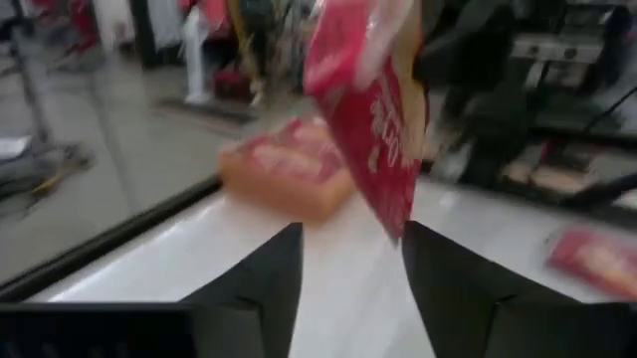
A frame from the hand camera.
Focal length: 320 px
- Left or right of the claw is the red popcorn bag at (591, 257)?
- The answer is right.
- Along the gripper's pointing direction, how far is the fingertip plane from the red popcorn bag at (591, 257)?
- Looks like 23.4 cm.
